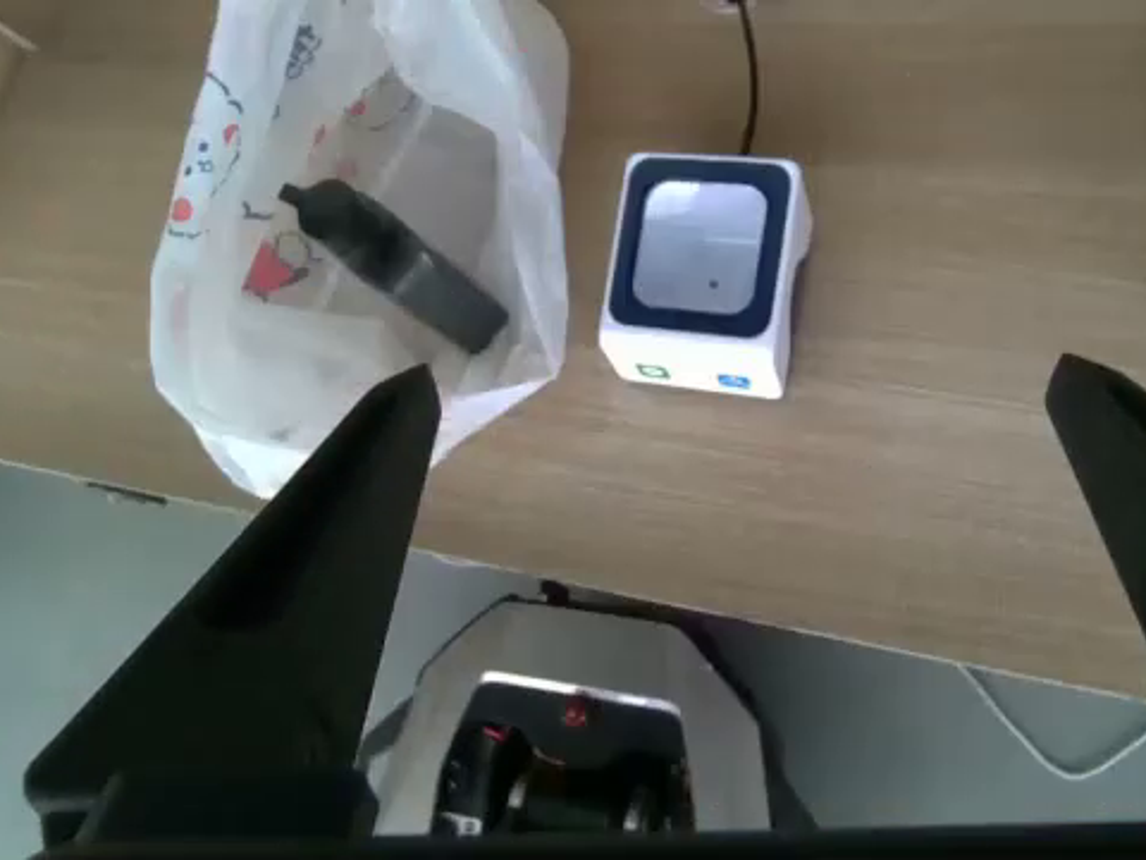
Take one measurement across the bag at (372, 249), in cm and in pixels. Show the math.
Real size ≈ 19.3 cm
Edge pixels: (158, 249), (564, 249)
Size in pixels = 564 - 158 = 406 px
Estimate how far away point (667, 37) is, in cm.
50.0
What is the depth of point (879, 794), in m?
1.041
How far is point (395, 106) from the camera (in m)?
0.522
